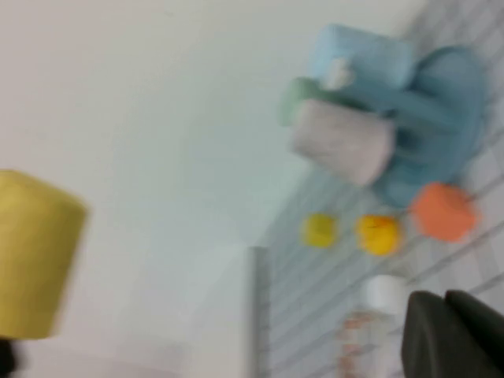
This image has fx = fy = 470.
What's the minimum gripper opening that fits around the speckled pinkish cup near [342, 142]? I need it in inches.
around 2.3 in
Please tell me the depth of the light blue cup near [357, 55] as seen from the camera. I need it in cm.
around 41.0 cm
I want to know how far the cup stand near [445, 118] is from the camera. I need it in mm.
around 408 mm
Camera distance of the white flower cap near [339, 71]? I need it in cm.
around 40.0 cm
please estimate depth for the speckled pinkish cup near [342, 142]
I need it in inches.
around 17.0 in
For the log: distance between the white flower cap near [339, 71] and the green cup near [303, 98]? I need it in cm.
around 6.3 cm
